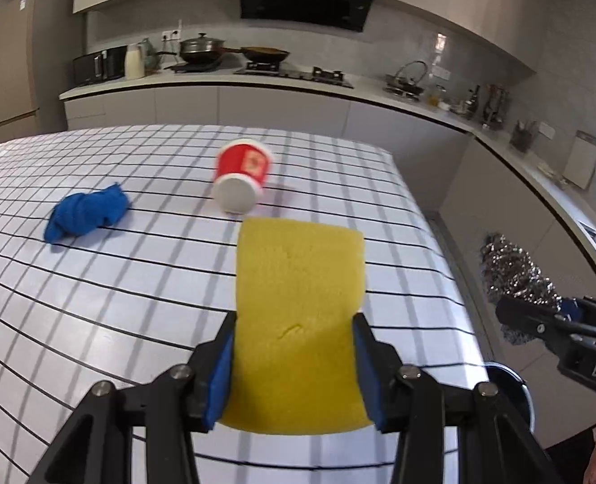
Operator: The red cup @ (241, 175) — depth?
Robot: 0.277 m
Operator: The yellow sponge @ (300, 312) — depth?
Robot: 0.110 m
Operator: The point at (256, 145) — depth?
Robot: 0.315 m
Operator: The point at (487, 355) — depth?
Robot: 1.127 m
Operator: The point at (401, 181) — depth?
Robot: 0.449 m
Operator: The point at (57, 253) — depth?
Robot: 0.219 m
